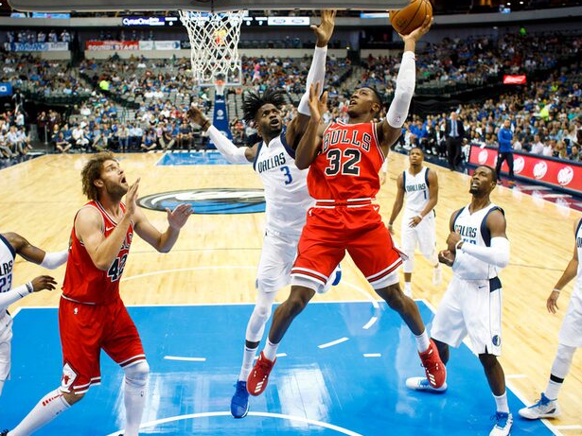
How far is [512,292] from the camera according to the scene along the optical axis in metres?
7.96

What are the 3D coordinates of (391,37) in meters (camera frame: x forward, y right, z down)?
(42.69, 6.67, -12.02)

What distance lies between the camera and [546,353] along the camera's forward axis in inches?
237

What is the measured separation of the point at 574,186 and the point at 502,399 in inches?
483

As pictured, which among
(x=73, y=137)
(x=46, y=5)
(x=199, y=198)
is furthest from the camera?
(x=73, y=137)

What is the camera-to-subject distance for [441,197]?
49.0ft

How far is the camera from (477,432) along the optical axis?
14.8ft

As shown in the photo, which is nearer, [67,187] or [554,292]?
[554,292]

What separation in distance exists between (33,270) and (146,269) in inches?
60.4

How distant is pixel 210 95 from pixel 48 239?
2247cm

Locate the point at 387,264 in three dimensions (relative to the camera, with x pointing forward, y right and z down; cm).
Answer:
(435, 66, 32)

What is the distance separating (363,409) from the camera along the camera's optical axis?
486cm

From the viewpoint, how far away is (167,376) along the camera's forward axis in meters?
5.37

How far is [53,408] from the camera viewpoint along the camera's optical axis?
373 cm

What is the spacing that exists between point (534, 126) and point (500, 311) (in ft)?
65.9

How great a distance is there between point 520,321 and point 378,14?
121 feet

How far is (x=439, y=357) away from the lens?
494cm

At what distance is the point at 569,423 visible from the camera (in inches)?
185

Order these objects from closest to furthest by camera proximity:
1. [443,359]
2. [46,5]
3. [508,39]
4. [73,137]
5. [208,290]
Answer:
[46,5] → [443,359] → [208,290] → [73,137] → [508,39]

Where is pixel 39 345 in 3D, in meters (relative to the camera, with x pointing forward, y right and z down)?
(6.02, -2.42, 1.23)

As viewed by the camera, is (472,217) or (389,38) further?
(389,38)

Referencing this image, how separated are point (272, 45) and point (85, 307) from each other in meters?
37.4
